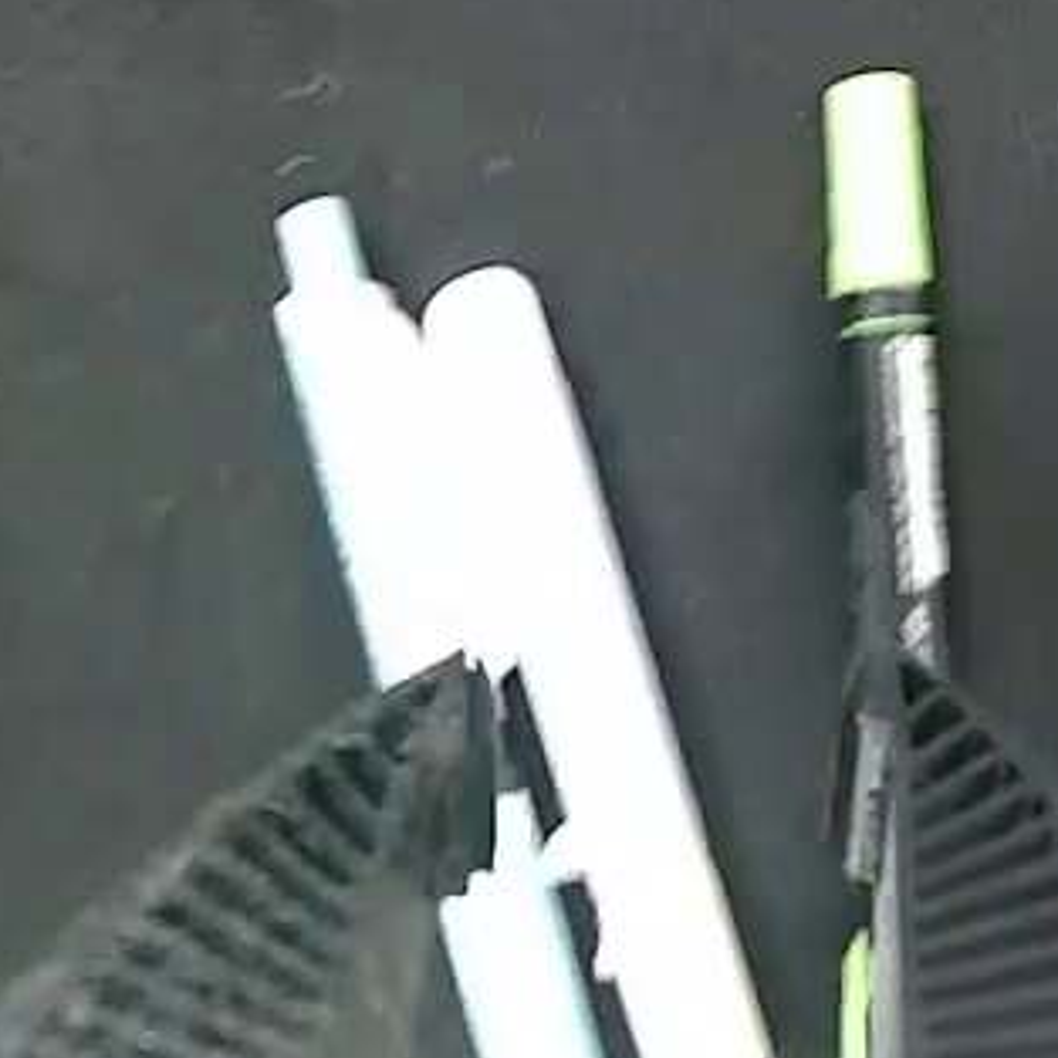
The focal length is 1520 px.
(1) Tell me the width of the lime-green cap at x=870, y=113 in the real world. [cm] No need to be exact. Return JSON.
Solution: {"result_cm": 1}
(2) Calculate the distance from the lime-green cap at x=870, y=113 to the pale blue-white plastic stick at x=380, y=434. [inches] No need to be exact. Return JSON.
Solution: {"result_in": 3}
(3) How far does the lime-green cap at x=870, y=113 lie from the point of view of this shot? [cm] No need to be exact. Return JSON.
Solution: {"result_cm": 18}
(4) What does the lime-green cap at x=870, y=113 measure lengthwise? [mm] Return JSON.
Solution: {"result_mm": 26}
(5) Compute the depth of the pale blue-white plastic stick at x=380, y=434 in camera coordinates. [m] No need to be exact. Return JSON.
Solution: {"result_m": 0.18}
